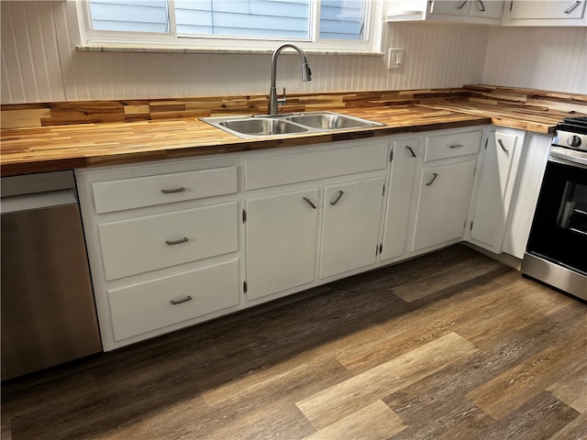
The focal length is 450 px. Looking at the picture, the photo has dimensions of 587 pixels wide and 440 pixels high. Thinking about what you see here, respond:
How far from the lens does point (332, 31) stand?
2697mm

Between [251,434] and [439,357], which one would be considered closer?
[251,434]

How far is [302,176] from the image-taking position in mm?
2031

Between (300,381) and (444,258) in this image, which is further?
(444,258)

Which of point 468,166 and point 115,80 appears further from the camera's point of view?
point 468,166

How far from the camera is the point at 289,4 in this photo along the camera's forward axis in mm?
2523

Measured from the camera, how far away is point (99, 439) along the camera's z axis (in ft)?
4.97

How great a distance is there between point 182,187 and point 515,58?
263 centimetres

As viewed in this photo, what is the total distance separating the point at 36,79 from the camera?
189 cm

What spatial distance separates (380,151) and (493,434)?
131cm

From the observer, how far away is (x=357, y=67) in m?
2.73

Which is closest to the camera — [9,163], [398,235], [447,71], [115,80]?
[9,163]

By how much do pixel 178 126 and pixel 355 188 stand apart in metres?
0.89

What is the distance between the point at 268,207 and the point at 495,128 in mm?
1505

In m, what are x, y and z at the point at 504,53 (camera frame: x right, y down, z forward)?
(1.51, -1.19, 3.24)

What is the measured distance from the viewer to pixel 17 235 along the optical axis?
149 cm

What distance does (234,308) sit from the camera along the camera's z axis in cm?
208

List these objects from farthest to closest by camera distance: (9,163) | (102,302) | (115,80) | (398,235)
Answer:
(398,235), (115,80), (102,302), (9,163)

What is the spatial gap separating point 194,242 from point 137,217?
0.85 ft

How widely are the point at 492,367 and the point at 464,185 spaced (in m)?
1.16

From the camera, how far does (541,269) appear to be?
8.32 ft

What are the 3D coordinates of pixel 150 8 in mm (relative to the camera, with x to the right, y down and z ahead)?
(-674, -999, 2145)

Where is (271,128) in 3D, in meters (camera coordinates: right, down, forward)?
(-0.12, -0.47, 2.35)
